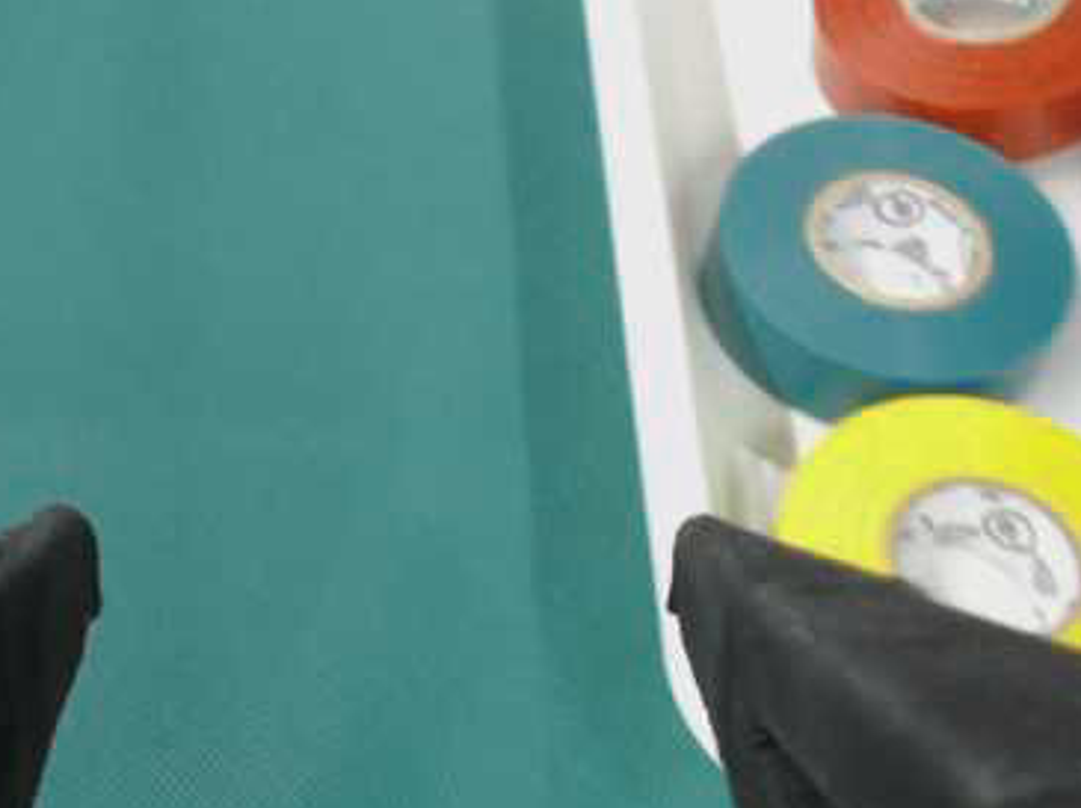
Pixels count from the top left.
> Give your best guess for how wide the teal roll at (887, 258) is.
Approx. 2.9 inches
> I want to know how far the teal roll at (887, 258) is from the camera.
Approx. 15.1 inches
